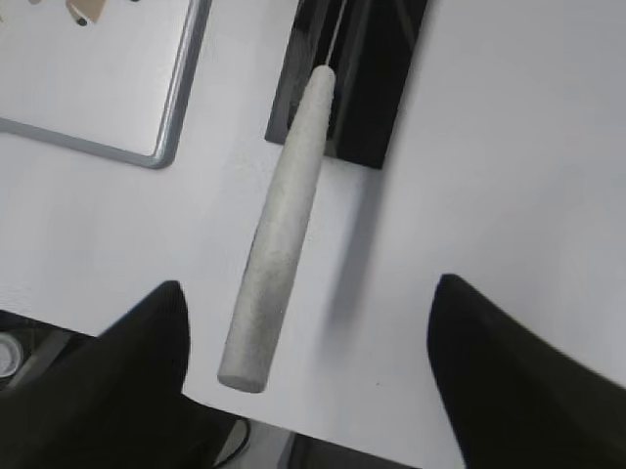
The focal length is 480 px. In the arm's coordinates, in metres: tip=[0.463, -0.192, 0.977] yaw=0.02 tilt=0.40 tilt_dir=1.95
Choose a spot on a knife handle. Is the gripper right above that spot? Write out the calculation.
Knife handle: at (279, 225)
Spot straight below the gripper: (347, 238)
Offset right in the picture: about -0.018 m
Offset up in the picture: about 0.019 m
Picture right, in the arm's axes = (cos(yaw), sin(yaw)) = (cos(0.02), sin(0.02)) = (1.000, 0.020)
Picture up, in the arm's axes = (-sin(yaw), cos(yaw)) = (-0.020, 1.000)
Move = offset right * picture right + offset up * picture up = -0.018 * (1.000, 0.020) + 0.019 * (-0.020, 1.000) = (-0.018, 0.019) m
Target = tip + move = (0.463, -0.192) + (-0.018, 0.019) = (0.445, -0.173) m
Distance to move = sqrt((-0.018)^2 + 0.019^2) = 0.026 m
Lined up (within 0.02 m)? 0.026 >= 0.02, so no
